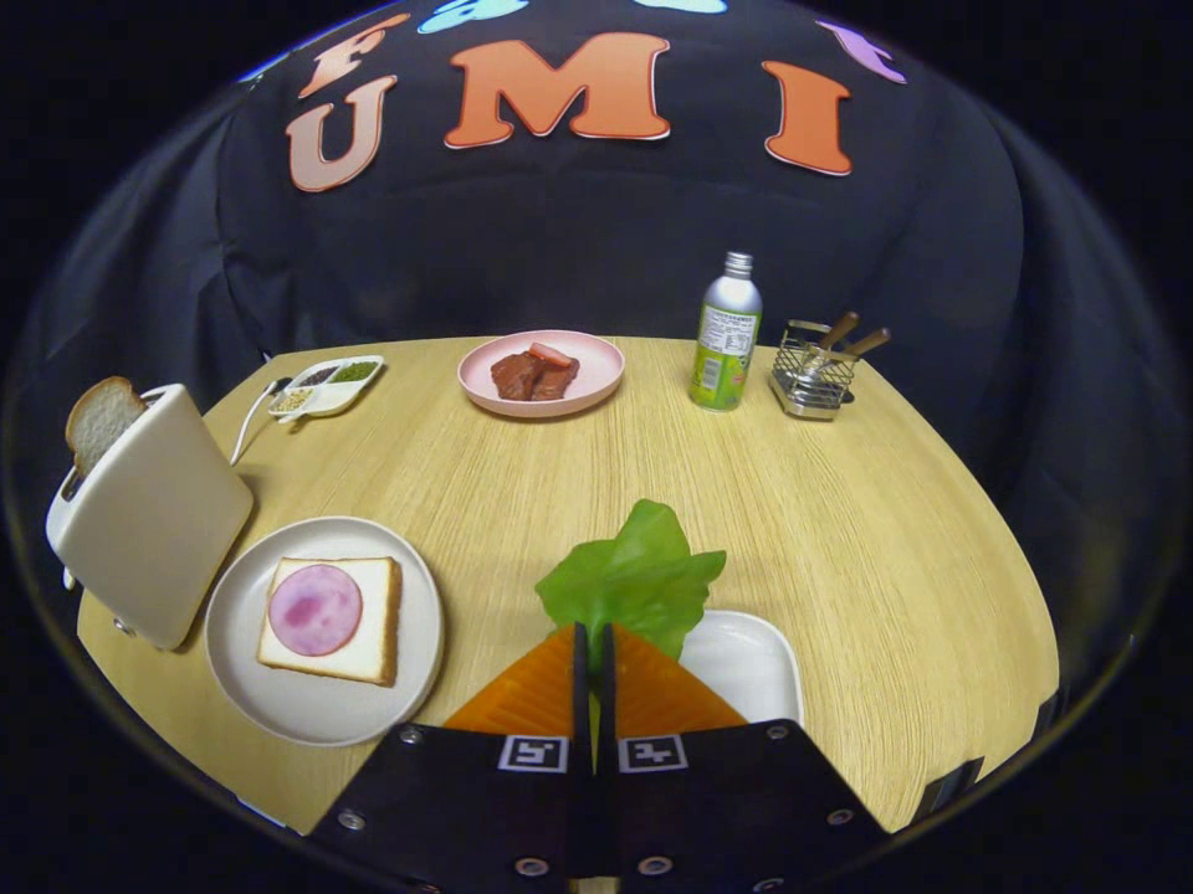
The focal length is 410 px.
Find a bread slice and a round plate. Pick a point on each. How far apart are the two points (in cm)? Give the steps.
Bread slice: at (362, 662), depth ≈ 18.4 cm
Round plate: at (599, 358), depth ≈ 54.0 cm
Difference in the image plane ≈ 33.3 cm
Depth difference = 54.0 − 18.4 = 35.6 cm
Straight-line distance = √(difference in the image plane² + depth difference²) = √(33.3² + 35.6²) = 48.7 cm
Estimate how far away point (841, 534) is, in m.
0.30
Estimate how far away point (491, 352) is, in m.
0.54
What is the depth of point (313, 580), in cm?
22.0
